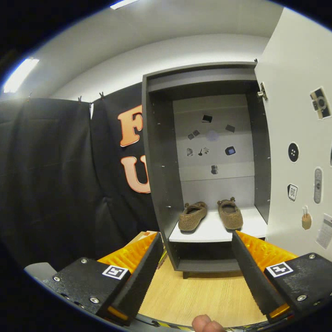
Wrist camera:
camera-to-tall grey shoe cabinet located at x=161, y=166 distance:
50.9 centimetres
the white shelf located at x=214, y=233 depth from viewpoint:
44.3 centimetres
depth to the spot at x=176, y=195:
62.0 centimetres
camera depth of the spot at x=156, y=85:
43.8 centimetres
